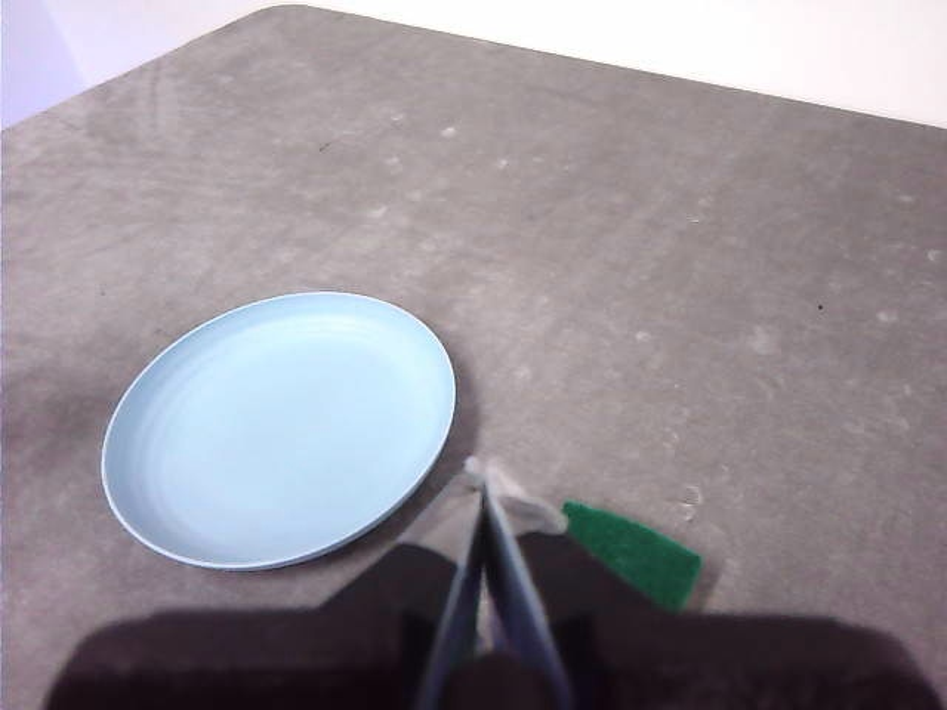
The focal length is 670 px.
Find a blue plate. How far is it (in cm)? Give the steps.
Position in the image: (274, 435)
Opposite edges: (106, 488), (451, 373)
Size in pixels = √((451 − 106)² + (488 − 373)²) = 364 px
Physical size ≈ 19.5 cm
Depth = focal length × physical size / size in pixels = 670 × 19.5 / 364 = 35.9 cm
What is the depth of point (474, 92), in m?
0.700
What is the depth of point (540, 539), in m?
0.098
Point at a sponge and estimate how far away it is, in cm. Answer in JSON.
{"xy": [645, 558], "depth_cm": 30.2}
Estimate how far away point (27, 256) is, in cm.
55.2
